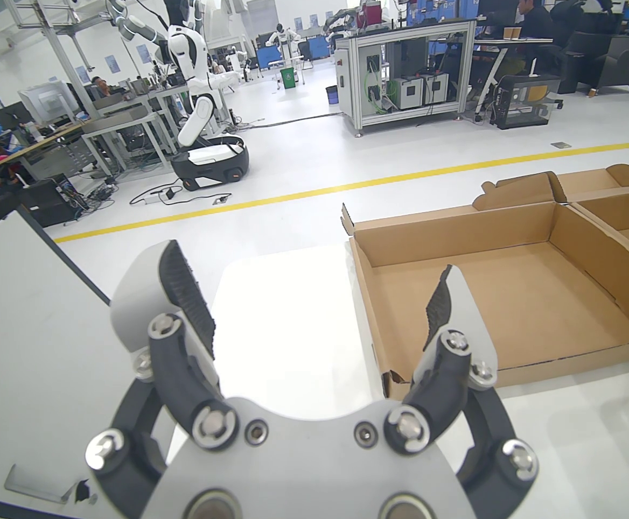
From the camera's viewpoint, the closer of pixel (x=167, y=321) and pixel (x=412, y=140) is pixel (x=167, y=321).
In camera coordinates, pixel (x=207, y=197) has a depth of 2.35 metres.
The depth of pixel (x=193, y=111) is 2.17 metres.
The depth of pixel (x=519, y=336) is 0.29 metres.
